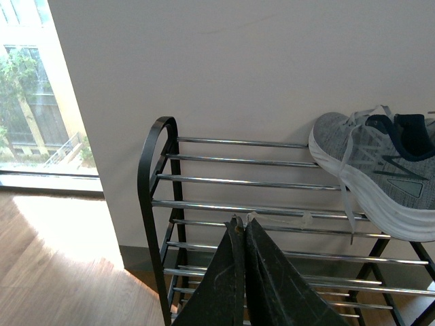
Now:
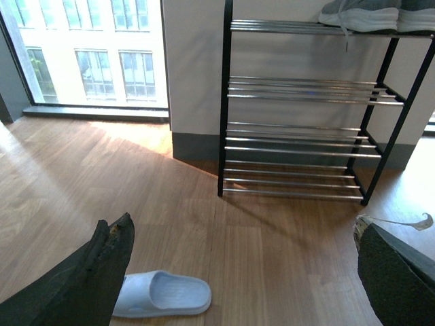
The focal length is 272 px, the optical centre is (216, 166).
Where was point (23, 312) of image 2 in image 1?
on the gripper
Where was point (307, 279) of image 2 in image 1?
hidden
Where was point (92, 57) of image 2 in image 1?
hidden
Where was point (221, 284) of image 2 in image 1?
hidden
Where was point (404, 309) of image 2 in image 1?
on the gripper
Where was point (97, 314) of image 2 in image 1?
on the gripper
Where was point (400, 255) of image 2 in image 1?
on the gripper
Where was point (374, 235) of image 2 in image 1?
on the gripper
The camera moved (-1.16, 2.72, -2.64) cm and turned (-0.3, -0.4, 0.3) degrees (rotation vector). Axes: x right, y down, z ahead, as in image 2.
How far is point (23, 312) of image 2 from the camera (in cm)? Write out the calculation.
In image 1: it moves with the camera, so can't triangulate
Depth by eye ≈ 5.7 cm
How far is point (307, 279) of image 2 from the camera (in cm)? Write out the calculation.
In image 1: hidden, so can't triangulate
Depth by eye ≈ 64.7 cm
